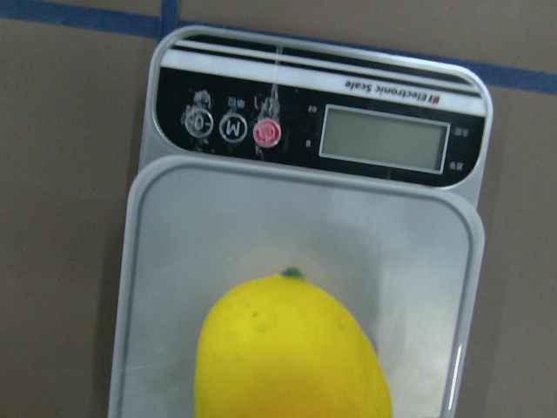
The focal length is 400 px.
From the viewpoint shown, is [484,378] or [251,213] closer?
[251,213]

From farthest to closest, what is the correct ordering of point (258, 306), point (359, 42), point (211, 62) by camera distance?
point (359, 42) → point (211, 62) → point (258, 306)

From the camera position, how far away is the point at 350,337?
147 millimetres

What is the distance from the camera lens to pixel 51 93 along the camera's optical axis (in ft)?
0.609

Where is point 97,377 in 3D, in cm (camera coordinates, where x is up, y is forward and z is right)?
(-8.1, 19.7, -8.9)

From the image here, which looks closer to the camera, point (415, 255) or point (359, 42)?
point (415, 255)

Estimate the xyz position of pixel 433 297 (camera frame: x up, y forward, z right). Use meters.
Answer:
(-0.035, 0.163, 0.062)

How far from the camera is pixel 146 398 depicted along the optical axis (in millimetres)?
164

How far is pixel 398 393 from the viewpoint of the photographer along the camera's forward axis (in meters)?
0.166

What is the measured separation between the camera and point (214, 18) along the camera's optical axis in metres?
0.184

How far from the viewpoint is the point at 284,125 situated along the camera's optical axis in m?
0.168

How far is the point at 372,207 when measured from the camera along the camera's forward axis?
0.528ft

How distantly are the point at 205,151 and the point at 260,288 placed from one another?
0.061m

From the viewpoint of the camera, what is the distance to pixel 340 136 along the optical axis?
0.169 metres

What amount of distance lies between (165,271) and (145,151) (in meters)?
0.050

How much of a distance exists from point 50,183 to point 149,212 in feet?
0.216

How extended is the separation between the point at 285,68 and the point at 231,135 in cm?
3.5

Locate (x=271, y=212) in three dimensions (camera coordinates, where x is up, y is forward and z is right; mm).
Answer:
(0, 160, -3)

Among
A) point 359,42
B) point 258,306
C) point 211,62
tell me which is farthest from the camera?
point 359,42

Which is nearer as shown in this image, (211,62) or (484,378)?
(211,62)

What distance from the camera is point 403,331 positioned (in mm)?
164

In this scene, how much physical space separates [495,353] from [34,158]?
24.2cm

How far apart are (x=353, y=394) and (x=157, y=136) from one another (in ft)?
0.404
